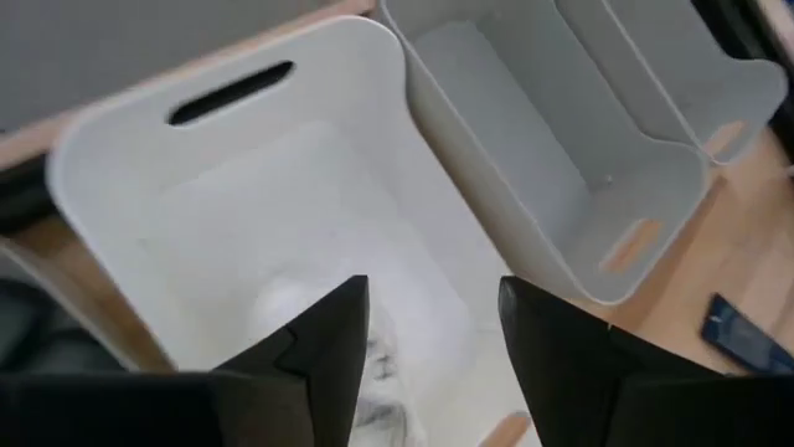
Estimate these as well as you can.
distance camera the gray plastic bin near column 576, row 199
About 29.9 cm.
